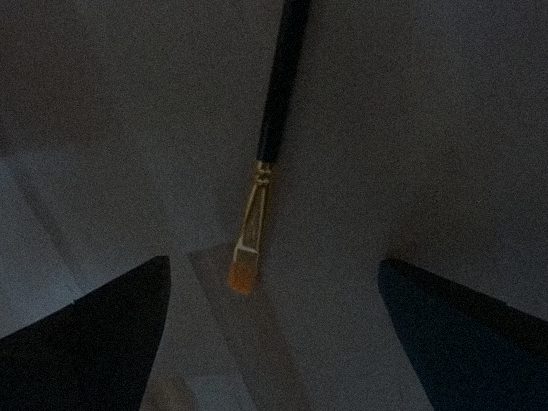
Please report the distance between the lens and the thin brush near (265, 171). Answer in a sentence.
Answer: I'd say 9.9 cm.
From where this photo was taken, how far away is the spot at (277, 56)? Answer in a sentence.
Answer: That's 8.6 cm.
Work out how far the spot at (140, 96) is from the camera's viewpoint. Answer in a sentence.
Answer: That's 9.7 cm.
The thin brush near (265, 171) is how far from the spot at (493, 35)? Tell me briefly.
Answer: About 5.8 cm apart.
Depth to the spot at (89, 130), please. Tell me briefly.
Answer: Maybe 10.2 cm.
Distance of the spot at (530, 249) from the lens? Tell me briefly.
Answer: About 10.0 cm from the camera.
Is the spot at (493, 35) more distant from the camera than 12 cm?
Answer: No.
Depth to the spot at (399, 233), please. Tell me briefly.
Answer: Looks like 10.3 cm.
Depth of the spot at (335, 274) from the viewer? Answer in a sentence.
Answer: The spot at (335, 274) sits about 11.1 cm away.
